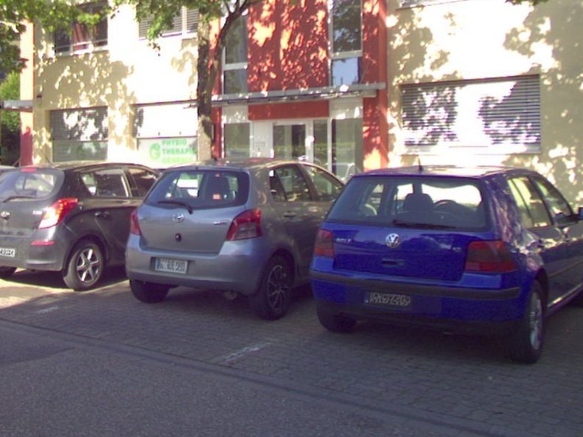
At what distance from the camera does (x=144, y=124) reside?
21.8m

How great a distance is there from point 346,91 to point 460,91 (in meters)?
2.51

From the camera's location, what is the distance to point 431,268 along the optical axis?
5676 mm

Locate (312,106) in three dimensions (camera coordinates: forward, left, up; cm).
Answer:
(1799, -48, 265)

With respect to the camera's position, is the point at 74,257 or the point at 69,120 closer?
the point at 74,257

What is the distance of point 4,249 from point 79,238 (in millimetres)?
952

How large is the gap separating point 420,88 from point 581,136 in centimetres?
343

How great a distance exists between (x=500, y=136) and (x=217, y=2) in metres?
7.34

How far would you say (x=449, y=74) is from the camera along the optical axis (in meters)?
17.2

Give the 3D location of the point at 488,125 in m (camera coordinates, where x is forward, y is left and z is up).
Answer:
(17.10, -4.19, 2.01)

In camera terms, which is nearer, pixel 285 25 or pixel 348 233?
pixel 348 233

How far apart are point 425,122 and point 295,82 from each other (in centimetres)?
321

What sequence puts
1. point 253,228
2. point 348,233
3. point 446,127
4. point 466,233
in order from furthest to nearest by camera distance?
point 446,127 > point 253,228 > point 348,233 > point 466,233

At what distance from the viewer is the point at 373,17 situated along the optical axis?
57.1 ft

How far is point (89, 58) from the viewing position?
22499mm

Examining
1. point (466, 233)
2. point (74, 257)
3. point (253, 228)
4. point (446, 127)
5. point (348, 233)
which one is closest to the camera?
point (466, 233)

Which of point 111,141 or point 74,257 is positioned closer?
point 74,257

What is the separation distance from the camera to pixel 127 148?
22.0 meters

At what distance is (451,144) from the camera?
17.5 metres

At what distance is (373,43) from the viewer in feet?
57.3

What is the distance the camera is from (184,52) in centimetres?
2063

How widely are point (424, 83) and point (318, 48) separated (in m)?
2.60

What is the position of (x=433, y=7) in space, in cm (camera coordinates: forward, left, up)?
(1723, -316, 467)
